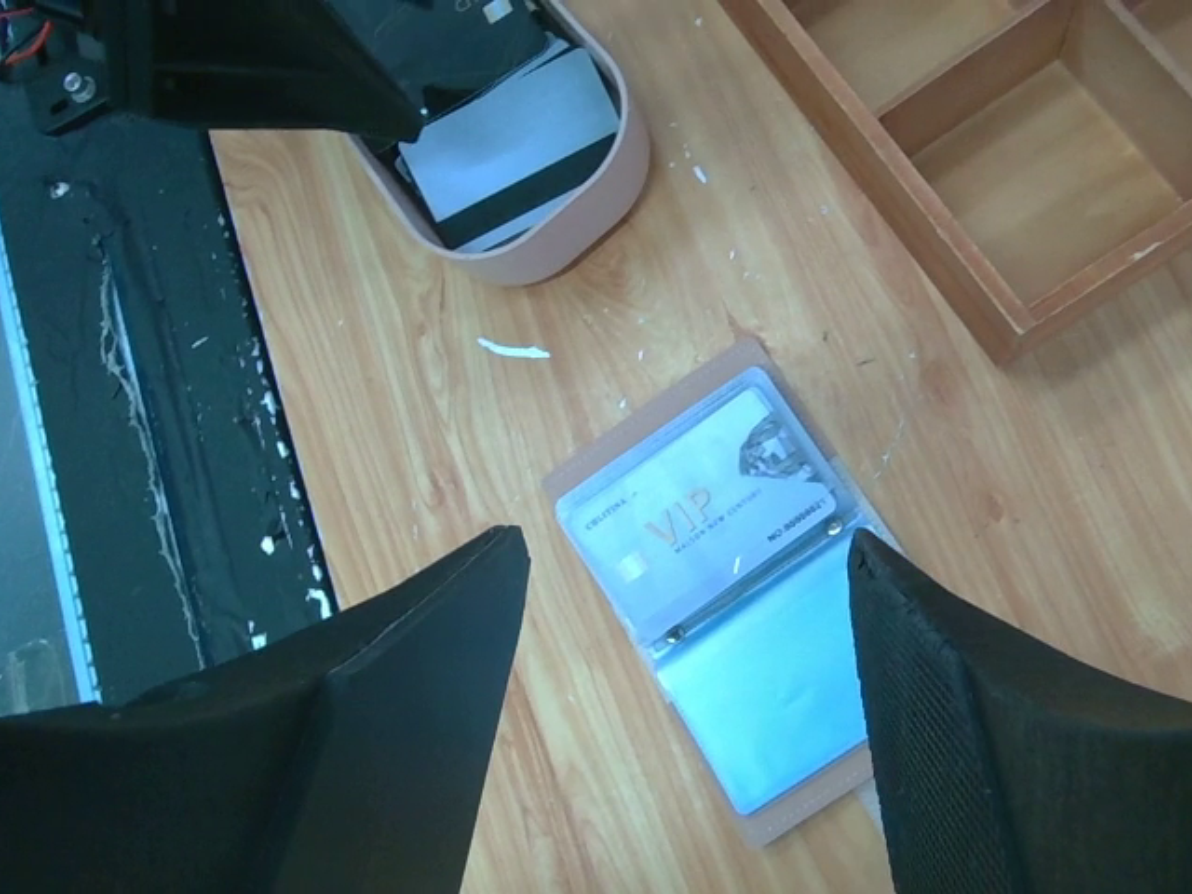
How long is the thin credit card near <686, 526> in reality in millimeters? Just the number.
93

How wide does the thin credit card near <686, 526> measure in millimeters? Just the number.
58

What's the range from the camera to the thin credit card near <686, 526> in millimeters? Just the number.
295

